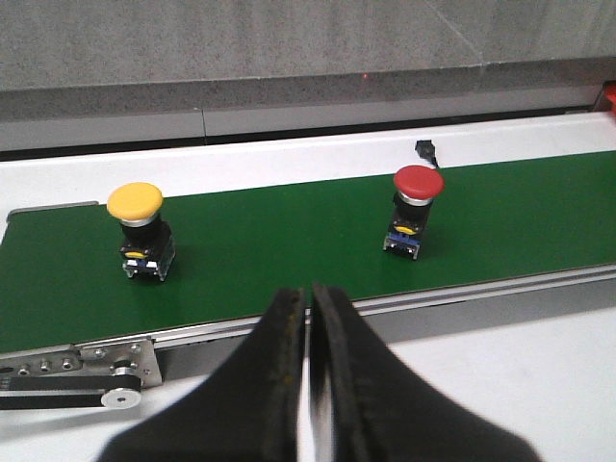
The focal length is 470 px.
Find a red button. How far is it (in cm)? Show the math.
Pixel: (418, 182)
Edges: (395, 182), (444, 182)
Span in pixels = 444 - 395 = 49 px
Actual span ≈ 3.7 cm
Depth = focal length × actual span / span in pixels = 470 × 3.7 / 49 = 35.5 cm
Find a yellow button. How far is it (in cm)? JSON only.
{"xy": [136, 201], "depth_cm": 33.6}
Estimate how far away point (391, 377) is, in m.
0.075
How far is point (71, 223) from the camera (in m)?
0.424
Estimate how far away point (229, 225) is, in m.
0.430
